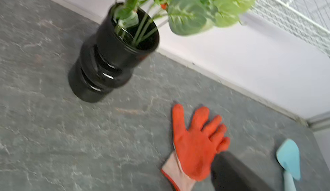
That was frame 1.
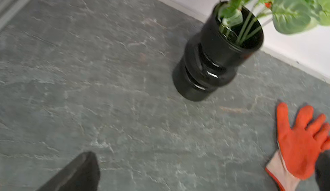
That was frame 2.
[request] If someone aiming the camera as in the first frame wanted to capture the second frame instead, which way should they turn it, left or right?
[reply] Left.
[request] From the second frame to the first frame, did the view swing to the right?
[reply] Yes.
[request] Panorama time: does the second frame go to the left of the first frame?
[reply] Yes.
